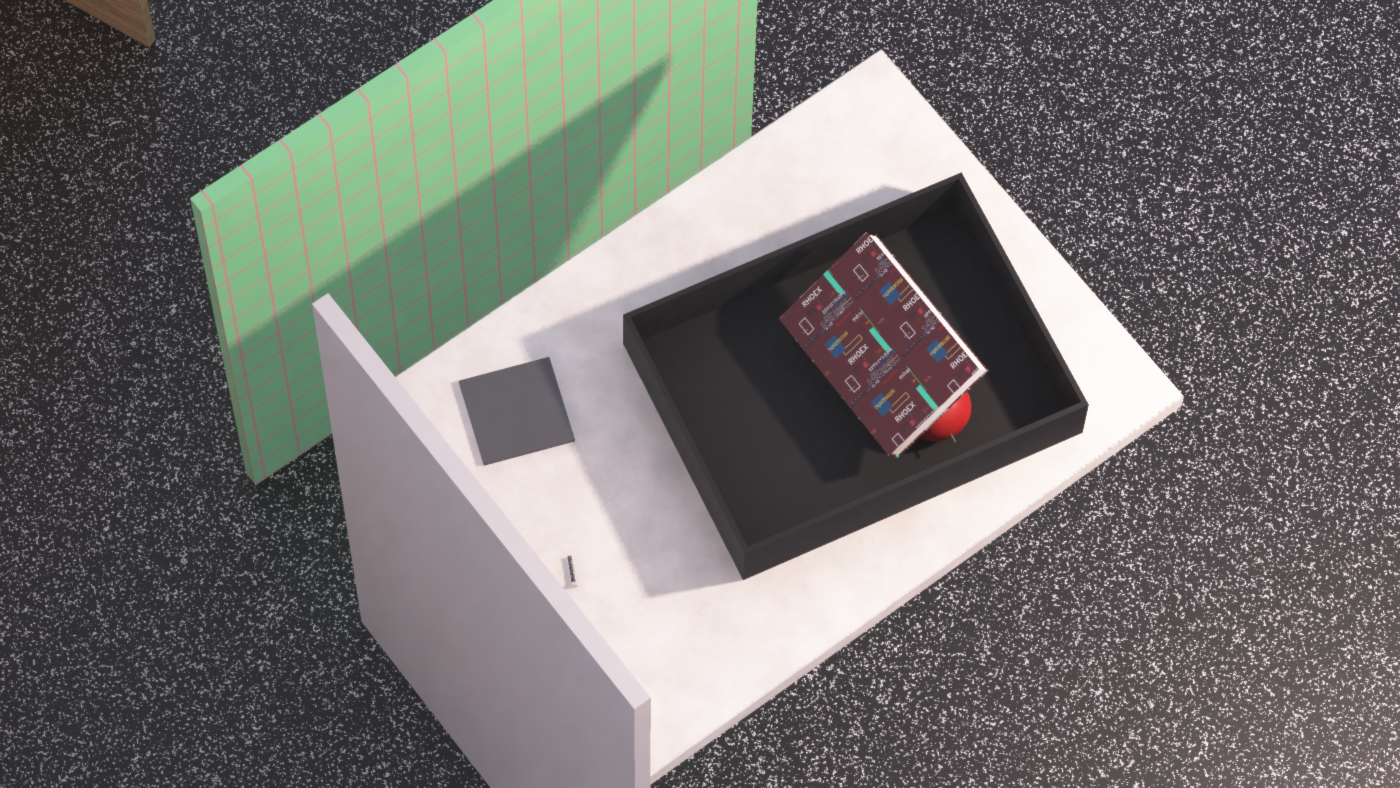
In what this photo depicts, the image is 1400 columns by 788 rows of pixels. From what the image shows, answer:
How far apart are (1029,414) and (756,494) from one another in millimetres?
306

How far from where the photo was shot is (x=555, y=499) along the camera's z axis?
16.084 ft

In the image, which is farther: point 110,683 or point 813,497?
point 110,683

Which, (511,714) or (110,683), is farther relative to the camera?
(110,683)

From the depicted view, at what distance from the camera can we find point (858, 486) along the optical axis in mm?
4909

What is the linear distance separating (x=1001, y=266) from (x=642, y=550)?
49.2cm

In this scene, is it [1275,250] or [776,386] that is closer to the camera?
[776,386]

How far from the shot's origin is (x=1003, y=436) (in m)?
4.855

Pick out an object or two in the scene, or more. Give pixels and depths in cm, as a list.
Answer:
- tile (516,411): 493.7 cm

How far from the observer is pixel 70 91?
5797 mm

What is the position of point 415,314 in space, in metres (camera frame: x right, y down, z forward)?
(-0.336, -0.094, 5.492)

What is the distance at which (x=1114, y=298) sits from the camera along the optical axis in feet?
18.694

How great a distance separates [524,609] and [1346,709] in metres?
1.243

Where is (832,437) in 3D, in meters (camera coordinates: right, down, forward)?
(0.141, 0.046, 4.931)

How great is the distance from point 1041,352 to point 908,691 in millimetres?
684

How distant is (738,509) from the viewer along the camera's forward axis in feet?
16.066

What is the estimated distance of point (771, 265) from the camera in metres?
4.954

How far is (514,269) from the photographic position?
5.580 m
